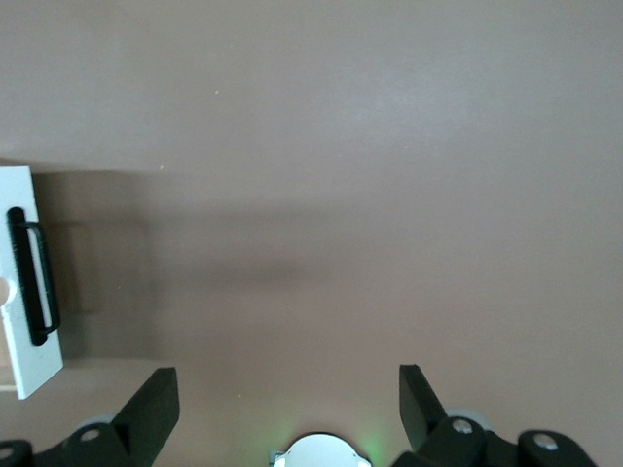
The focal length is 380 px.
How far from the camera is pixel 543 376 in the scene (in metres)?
0.659

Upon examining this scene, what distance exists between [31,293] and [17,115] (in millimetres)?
316

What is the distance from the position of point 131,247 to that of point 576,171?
747 mm

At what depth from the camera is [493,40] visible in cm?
54.8

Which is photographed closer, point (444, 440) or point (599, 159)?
point (444, 440)

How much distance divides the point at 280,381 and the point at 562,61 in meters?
0.697

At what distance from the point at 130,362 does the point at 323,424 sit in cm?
38.9

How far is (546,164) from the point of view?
1.907ft

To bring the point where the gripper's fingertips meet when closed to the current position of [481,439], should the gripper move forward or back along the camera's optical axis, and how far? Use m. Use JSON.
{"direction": "back", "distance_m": 0.065}

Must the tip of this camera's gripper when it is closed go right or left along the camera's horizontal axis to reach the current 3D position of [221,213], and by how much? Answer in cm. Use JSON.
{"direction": "left", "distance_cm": 14.6}

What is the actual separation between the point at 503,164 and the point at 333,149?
268 mm

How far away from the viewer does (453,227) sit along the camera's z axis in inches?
24.18

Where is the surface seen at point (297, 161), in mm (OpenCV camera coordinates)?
(-27, -118, 610)

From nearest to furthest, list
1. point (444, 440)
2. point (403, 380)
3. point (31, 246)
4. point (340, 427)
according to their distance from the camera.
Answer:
point (444, 440) < point (403, 380) < point (31, 246) < point (340, 427)

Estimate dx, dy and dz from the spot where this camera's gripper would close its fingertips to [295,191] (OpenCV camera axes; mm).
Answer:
(-19, -132, 457)

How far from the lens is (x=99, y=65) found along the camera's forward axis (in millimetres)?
600

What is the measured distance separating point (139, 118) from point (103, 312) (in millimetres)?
364

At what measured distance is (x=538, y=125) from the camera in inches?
22.41

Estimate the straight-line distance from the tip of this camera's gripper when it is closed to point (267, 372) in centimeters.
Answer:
57.6

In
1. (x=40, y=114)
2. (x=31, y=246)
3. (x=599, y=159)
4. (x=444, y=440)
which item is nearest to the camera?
(x=444, y=440)

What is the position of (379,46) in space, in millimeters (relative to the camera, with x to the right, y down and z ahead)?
(98, -283, 562)

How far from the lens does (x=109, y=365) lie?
2.376 ft

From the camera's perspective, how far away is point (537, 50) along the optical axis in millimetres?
546

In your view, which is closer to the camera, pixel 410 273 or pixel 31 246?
pixel 31 246

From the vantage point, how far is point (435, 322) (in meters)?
0.653

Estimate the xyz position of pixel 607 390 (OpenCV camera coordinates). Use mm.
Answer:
(516, 273, 655)

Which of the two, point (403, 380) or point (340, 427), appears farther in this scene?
point (340, 427)
